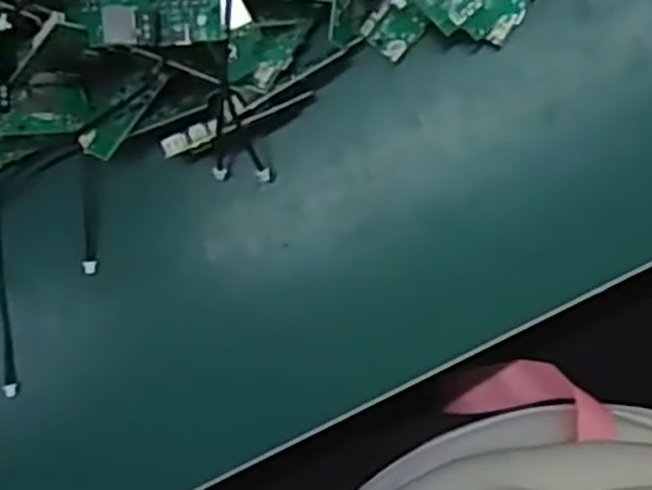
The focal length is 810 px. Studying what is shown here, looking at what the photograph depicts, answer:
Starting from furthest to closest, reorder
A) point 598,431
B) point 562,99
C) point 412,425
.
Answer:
1. point 412,425
2. point 598,431
3. point 562,99

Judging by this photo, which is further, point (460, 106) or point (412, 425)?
point (412, 425)

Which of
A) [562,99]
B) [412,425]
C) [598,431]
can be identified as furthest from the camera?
[412,425]

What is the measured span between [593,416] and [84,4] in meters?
0.313

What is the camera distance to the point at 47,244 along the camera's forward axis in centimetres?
38.8

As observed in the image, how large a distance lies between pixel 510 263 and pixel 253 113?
133 millimetres

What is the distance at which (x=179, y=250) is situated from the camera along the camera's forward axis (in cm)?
38.1

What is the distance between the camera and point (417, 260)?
0.372 m

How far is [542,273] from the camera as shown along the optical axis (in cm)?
36.3

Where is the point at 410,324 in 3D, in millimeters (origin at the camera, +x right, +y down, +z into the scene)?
(39, 37, 371)

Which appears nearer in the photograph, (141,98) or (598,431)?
(141,98)

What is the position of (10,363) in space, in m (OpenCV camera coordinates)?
(-0.148, 0.056, 0.393)

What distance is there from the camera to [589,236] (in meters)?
0.360

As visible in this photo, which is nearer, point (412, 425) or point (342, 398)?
point (342, 398)

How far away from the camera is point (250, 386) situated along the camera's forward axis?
1.237 feet

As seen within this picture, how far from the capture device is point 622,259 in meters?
0.358

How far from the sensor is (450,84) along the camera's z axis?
1.214 feet

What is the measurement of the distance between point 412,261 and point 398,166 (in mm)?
45

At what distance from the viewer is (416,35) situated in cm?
36.6

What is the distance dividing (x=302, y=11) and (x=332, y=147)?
0.062m

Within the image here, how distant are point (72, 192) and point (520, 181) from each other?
0.207 m

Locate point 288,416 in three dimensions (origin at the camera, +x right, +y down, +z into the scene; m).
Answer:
(-0.017, 0.078, 0.375)

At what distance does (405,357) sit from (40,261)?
0.576 feet
